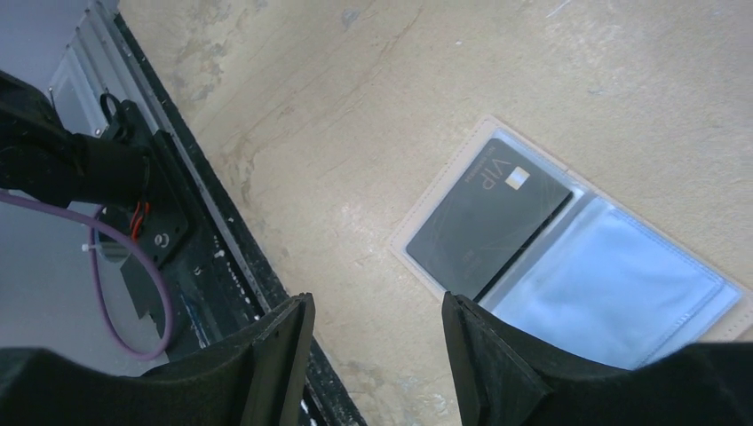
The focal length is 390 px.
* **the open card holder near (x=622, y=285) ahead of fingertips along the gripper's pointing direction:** 0.021 m.
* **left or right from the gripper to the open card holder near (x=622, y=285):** Right.
